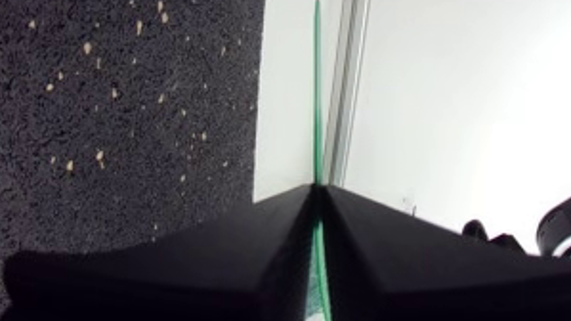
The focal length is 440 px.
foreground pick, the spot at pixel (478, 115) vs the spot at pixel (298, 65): The spot at pixel (298, 65)
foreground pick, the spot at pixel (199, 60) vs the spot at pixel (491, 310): The spot at pixel (491, 310)
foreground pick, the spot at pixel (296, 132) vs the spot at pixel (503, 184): The spot at pixel (296, 132)
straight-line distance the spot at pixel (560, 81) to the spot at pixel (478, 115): 16.2 cm
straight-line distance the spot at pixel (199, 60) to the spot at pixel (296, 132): 32.3 cm
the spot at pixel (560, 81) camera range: 62.8 cm
